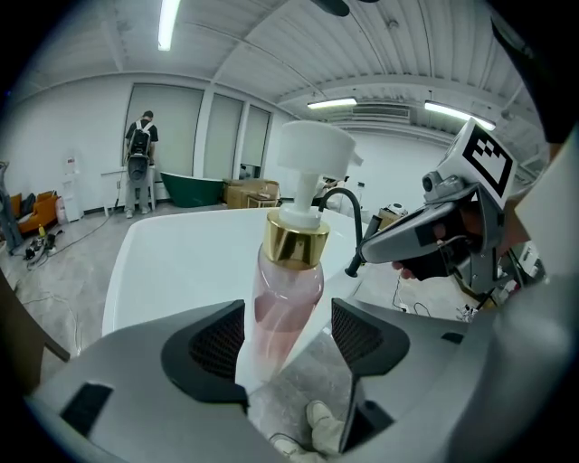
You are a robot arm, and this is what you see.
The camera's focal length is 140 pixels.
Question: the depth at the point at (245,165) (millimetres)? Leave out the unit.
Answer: 3411

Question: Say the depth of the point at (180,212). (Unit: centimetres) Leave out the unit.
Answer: 202.5

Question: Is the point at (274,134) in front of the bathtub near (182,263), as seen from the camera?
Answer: no

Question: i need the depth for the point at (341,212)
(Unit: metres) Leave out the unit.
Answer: 3.744

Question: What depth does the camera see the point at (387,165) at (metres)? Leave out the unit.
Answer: 2.689

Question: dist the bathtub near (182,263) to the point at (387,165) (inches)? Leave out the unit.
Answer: 156.6

